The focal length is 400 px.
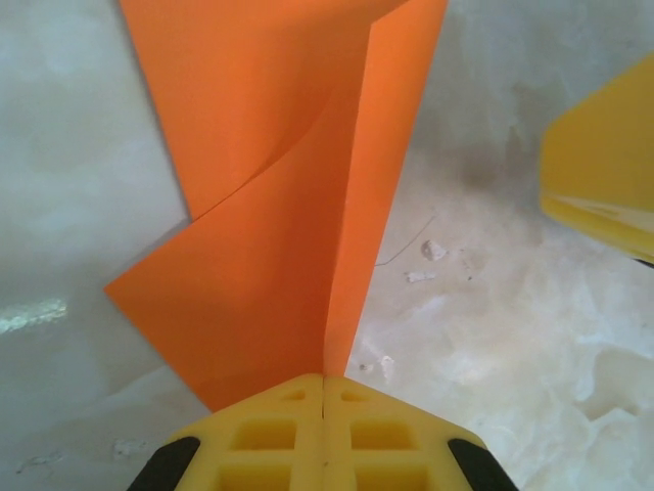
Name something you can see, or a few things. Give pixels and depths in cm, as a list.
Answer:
- orange paper sheet (276, 205): 11.0 cm

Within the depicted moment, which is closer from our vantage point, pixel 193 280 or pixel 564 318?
pixel 193 280

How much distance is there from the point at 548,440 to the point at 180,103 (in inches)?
6.33

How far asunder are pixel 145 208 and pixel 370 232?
62mm

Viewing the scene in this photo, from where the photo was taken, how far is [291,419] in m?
0.07

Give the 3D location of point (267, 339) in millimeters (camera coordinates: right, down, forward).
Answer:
(-14, 24, 106)

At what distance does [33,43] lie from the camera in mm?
93

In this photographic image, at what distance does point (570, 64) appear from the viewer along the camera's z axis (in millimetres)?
165

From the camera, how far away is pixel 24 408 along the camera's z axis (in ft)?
0.28

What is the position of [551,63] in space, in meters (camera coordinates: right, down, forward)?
(0.093, -0.075, 0.161)

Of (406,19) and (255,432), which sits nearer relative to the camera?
(255,432)

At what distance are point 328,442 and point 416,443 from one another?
0.56 inches

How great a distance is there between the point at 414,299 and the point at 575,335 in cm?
7.4

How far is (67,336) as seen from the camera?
3.55 inches

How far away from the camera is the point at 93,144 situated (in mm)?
95

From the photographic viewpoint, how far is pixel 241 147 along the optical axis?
0.354 ft

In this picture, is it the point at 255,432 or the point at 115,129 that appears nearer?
the point at 255,432

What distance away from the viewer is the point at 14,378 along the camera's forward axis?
0.09 metres
